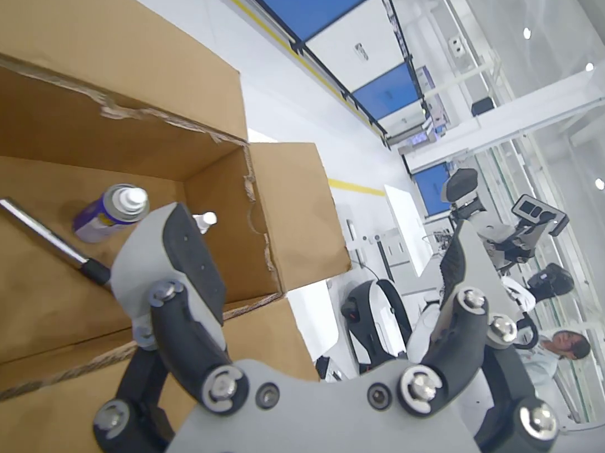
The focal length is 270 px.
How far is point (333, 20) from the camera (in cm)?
279.6
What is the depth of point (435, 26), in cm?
509.0
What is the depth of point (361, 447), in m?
0.050
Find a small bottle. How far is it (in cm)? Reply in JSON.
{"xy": [124, 204], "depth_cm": 26.7}
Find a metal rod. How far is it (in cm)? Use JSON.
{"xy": [62, 246], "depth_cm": 28.1}
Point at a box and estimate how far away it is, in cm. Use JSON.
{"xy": [84, 92], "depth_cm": 22.4}
